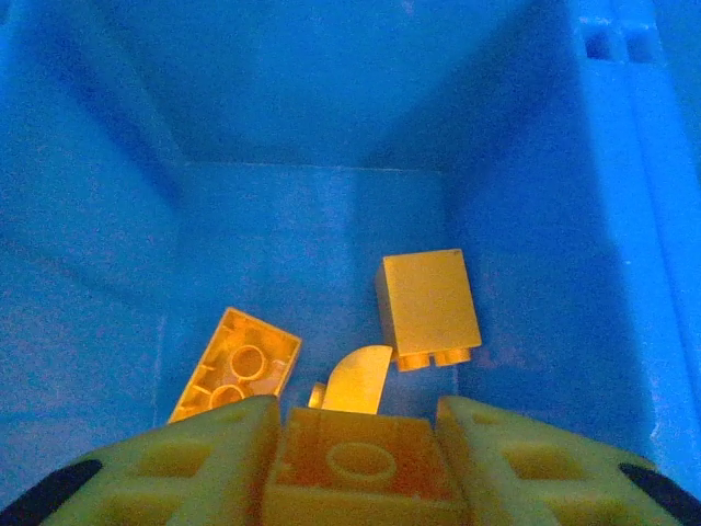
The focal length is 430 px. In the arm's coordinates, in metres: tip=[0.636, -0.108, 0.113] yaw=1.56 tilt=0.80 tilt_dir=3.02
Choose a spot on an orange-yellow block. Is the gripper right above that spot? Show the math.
Orange-yellow block: pixel (346, 468)
Spot straight below the gripper: (356, 419)
Offset right in the image ≈ -0.003 m
Offset up in the image ≈ -0.009 m
Image right, in the arm's axes = (cos(yaw), sin(yaw)) = (cos(1.56), sin(1.56)) = (0.011, 1.000)
Image up, in the arm's axes = (-sin(yaw), cos(yaw)) = (-1.000, 0.011)
Move = offset right · image right + offset up · image up = -0.003 · (0.011, 1.000) + (-0.009) · (-1.000, 0.011) = (0.009, -0.003) m
Target = tip + move = (0.636, -0.108) + (0.009, -0.003) = (0.645, -0.111) m
Distance to move = √(0.009² + (-0.003)²) = 0.009 m
Lined up (within 0.02 m)? 0.009 < 0.02, so yes
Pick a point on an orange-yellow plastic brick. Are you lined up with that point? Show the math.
Orange-yellow plastic brick: pixel (249, 358)
Spot straight below the gripper: (356, 419)
Offset right in the image ≈ -0.034 m
Offset up in the image ≈ 0.020 m
Image right, in the arm's axes = (cos(yaw), sin(yaw)) = (cos(1.56), sin(1.56)) = (0.011, 1.000)
Image up, in the arm's axes = (-sin(yaw), cos(yaw)) = (-1.000, 0.011)
Move = offset right · image right + offset up · image up = -0.034 · (0.011, 1.000) + 0.020 · (-1.000, 0.011) = (-0.020, -0.034) m
Target = tip + move = (0.636, -0.108) + (-0.020, -0.034) = (0.616, -0.142) m
Distance to move = √((-0.020)² + (-0.034)²) = 0.039 m
Lined up (within 0.02 m)? 0.039 ≥ 0.02, so no
